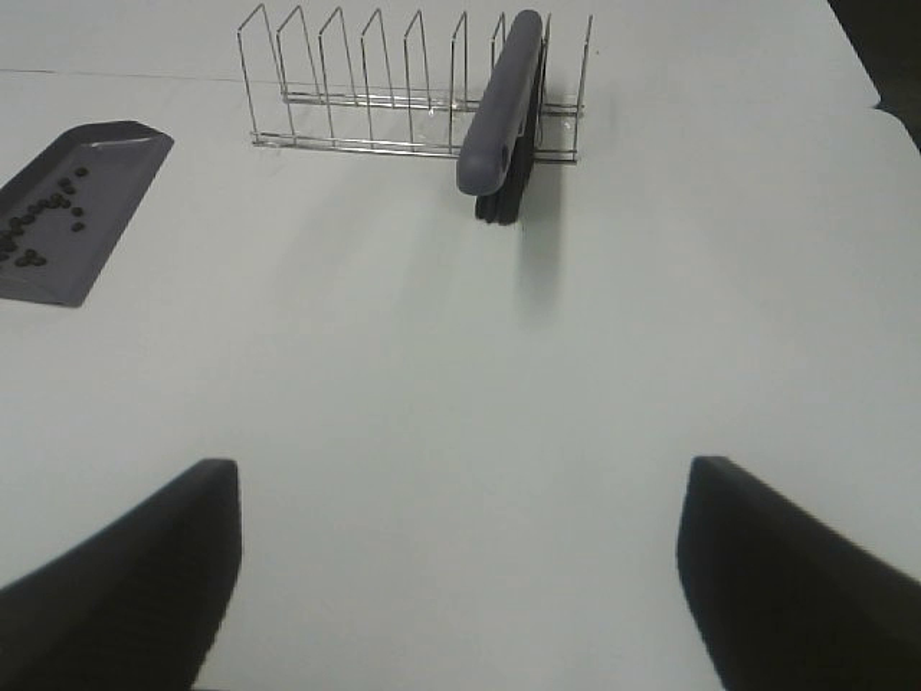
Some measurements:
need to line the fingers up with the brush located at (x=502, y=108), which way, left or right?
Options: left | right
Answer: right
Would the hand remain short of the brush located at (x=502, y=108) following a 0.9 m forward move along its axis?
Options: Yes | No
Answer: No
